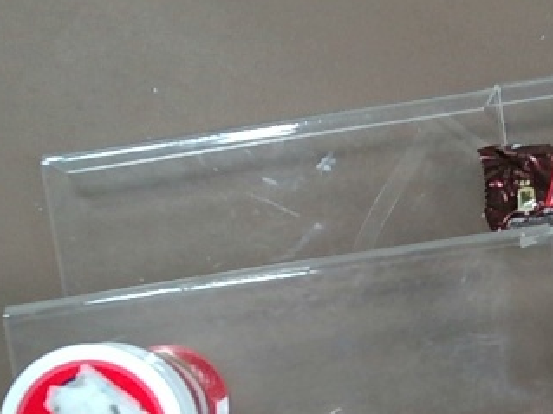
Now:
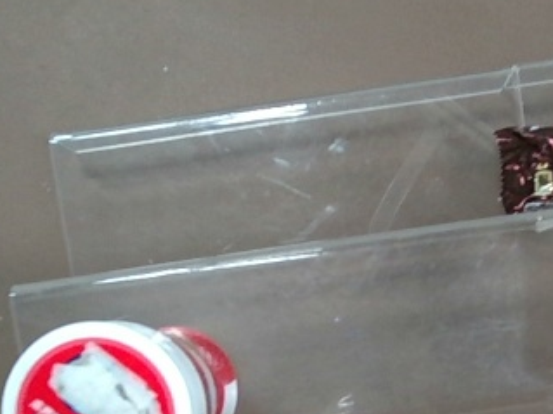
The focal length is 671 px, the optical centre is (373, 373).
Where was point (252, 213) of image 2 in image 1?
[241, 231]
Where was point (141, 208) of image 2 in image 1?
[132, 227]
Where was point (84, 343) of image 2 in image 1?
[78, 365]
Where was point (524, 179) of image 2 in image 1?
[507, 195]
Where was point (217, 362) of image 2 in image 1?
[208, 380]
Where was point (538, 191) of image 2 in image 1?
[521, 207]
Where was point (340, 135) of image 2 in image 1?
[327, 154]
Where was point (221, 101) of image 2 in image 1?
[209, 121]
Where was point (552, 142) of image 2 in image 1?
[533, 160]
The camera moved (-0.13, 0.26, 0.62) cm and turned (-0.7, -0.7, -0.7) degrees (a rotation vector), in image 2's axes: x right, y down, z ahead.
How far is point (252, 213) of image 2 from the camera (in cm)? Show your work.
Same point in image 1: (241, 231)
Lens distortion: small
Without the rotation = (241, 231) rotated by (0.7, 0.7, 0.7) degrees = (251, 221)
Shift in y = 221 − 213 = 8 px, too small to triangulate
Depth ≈ 35.5 cm
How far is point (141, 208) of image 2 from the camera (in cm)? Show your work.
Same point in image 1: (132, 227)
Lens distortion: small
Without the rotation = (132, 227) rotated by (0.7, 0.7, 0.7) degrees = (142, 216)
Shift in y = 216 − 208 = 8 px, too small to triangulate
Depth ≈ 35.5 cm
